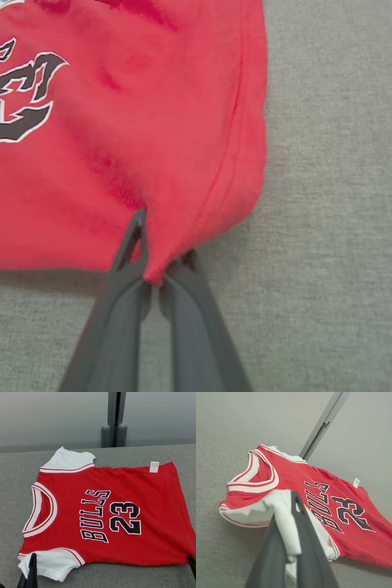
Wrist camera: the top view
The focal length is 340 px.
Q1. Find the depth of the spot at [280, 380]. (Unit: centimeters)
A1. It's 12 centimeters away.

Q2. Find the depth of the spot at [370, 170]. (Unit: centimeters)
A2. It's 17 centimeters away.

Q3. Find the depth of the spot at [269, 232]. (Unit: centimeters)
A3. It's 15 centimeters away.

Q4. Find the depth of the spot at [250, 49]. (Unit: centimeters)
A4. It's 22 centimeters away.

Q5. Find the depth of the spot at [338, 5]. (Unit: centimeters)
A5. It's 26 centimeters away.

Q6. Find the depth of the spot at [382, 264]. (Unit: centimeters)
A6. It's 14 centimeters away.

